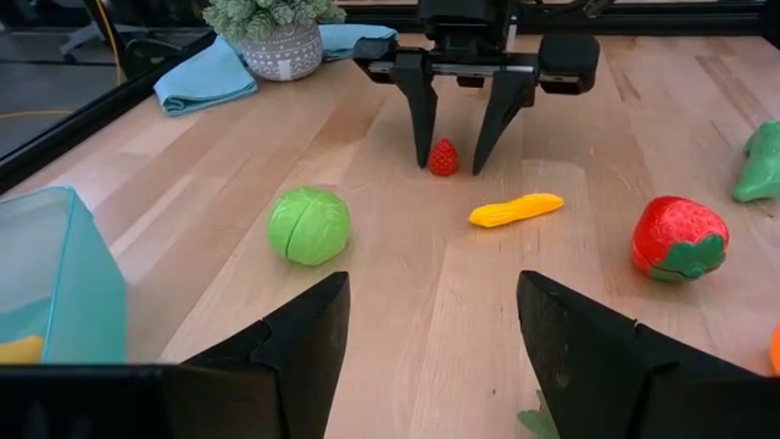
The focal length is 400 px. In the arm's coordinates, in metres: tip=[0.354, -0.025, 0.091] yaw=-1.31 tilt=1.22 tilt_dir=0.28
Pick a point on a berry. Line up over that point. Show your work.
Berry: pixel (444, 155)
Going straight down, the gripper lands at: (424, 438)
Gap right in the image ~ 0.025 m
Gap up in the image ~ 0.195 m
Image right, in the arm's axes = (cos(yaw), sin(yaw)) = (cos(-1.31), sin(-1.31)) = (0.258, -0.966)
Image up, in the arm's axes = (-sin(yaw), cos(yaw)) = (0.966, 0.258)
Move = gap right * image right + gap up * image up = 0.025 * (0.258, -0.966) + 0.195 * (0.966, 0.258) = (0.195, 0.026) m
Target = tip + move = (0.354, -0.025) + (0.195, 0.026) = (0.549, 0.001) m
Length of the move = sqrt(0.195**2 + 0.026**2) = 0.197 m
Already lined up (within 0.02 m)? 0.197 >= 0.02, so no
